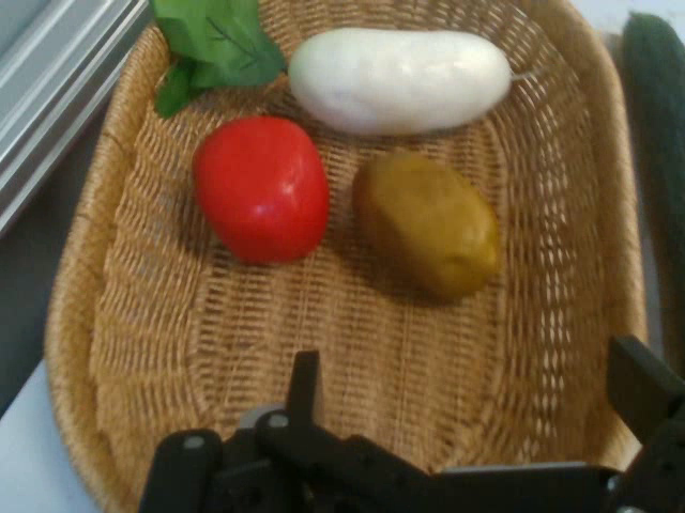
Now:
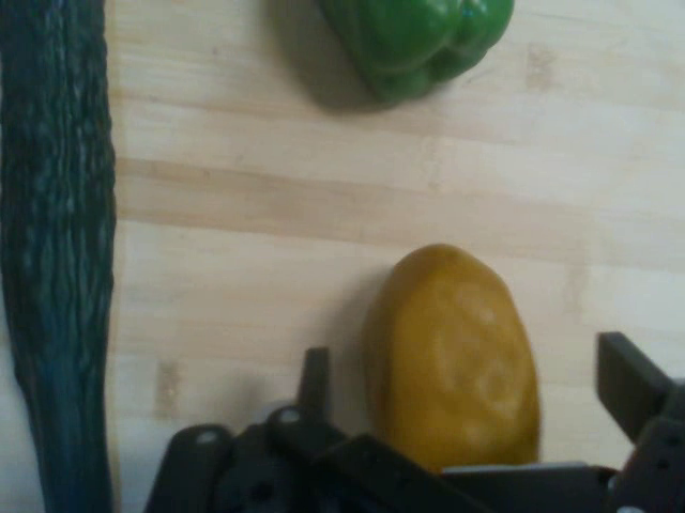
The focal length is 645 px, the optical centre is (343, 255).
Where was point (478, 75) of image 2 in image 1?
out of view
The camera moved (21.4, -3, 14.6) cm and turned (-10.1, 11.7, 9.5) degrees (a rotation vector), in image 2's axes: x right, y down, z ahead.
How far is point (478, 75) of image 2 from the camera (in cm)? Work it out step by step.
Same point in image 1: out of view, so can't triangulate
Depth by eye ≈ 22.9 cm
